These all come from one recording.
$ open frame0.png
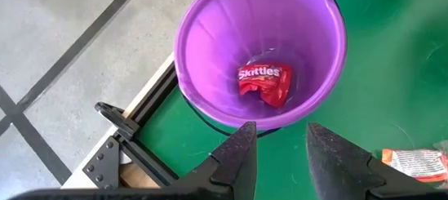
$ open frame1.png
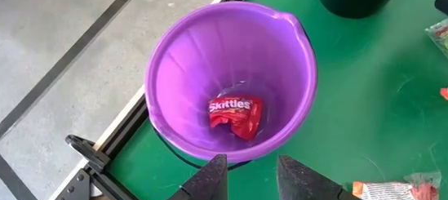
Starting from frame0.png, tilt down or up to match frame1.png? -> Up.
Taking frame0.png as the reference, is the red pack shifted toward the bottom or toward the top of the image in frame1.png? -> Toward the bottom.
